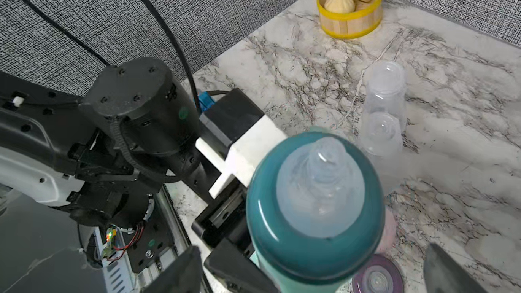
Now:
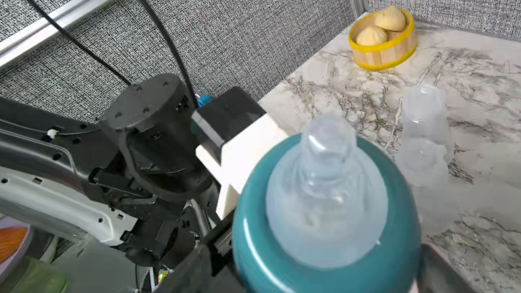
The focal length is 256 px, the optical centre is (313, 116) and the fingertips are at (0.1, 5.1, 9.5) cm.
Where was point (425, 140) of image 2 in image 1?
[387, 114]
